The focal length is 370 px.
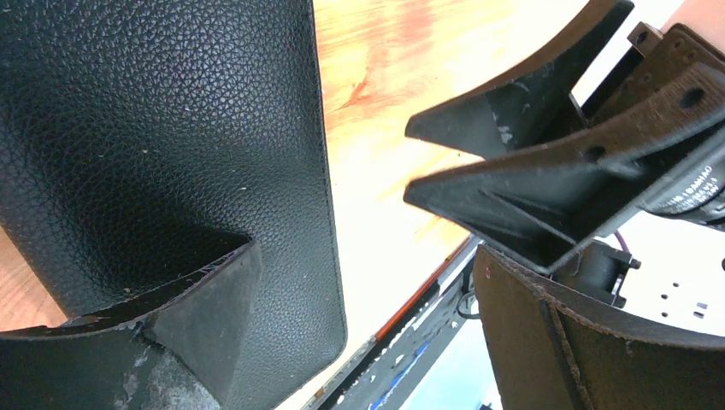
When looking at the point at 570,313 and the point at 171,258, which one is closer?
the point at 570,313

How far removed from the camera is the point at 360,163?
0.232m

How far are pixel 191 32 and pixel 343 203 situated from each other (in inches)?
5.37

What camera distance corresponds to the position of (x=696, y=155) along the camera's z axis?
0.405ft

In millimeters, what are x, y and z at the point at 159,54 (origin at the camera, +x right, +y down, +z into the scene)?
(-61, -45, 107)

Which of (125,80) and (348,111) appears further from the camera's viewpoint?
(348,111)

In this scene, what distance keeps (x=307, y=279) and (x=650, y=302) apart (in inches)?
15.20

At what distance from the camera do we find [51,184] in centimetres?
9.8

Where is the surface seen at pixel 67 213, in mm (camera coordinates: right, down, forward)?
(-85, 2, 103)

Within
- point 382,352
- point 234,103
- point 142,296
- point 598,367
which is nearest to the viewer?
point 598,367

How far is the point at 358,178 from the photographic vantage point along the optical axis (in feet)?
0.775

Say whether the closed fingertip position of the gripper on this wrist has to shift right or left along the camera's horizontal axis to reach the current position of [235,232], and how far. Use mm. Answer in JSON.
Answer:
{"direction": "left", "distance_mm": 50}

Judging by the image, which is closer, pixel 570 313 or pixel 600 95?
pixel 570 313

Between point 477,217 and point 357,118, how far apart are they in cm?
9.1

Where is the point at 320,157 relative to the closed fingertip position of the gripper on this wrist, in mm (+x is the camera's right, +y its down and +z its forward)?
(-20, -40, 13)

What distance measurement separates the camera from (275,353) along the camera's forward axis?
0.181 metres

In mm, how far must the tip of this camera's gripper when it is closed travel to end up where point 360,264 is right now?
121

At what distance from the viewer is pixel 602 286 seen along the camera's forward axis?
0.399m

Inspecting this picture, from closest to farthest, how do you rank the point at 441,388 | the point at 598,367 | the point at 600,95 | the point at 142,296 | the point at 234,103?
the point at 598,367, the point at 142,296, the point at 234,103, the point at 600,95, the point at 441,388

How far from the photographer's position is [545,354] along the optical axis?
89mm

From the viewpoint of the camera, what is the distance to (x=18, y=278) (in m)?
0.119

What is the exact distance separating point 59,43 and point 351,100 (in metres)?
0.137

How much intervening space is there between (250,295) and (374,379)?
254 millimetres

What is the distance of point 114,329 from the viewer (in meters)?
0.065

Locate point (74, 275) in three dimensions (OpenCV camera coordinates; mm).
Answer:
(-88, 20, 109)

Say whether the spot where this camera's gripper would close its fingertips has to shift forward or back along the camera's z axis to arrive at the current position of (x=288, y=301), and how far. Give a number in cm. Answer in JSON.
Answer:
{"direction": "forward", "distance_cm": 2.7}

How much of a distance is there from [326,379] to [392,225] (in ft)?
0.425
